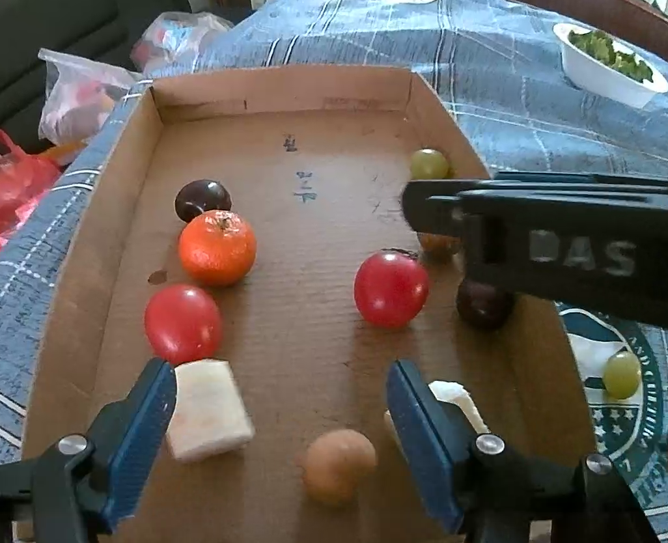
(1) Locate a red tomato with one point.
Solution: (182, 323)
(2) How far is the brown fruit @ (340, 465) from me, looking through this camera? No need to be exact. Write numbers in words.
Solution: Twelve centimetres.
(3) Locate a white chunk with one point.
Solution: (208, 417)
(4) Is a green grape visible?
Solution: Yes.
